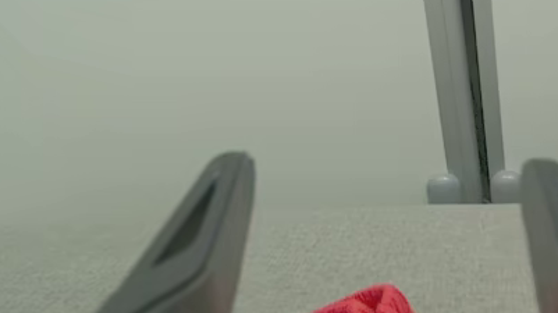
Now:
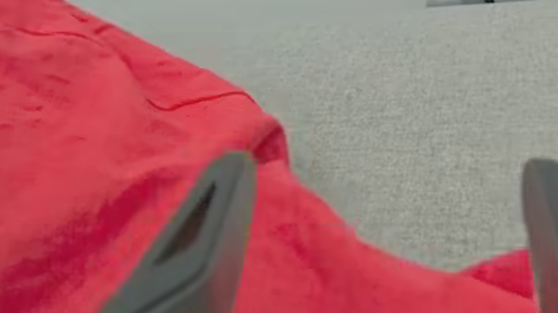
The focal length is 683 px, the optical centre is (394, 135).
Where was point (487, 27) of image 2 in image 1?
[481, 233]
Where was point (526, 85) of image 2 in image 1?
[514, 297]
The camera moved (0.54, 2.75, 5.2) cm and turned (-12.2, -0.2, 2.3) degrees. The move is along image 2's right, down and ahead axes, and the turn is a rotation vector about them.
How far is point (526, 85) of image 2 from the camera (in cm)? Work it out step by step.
In image 1: (514, 297)
Lens distortion: small
With the camera's turn undone = (514, 297) rotated by (12.2, 0.2, -2.3) degrees = (517, 144)
Parallax in y = 144 - 85 = 59 px
Pixels from centre = 144 - 135 = 9 px
Depth = (focal length * move down - pixels from centre * move ahead) / parallax = (683 * 2.75 - 9 * 5.2) / 59 = (1878.25 - 46.8) / 59 = 1831.45 / 59 = 31.0 cm
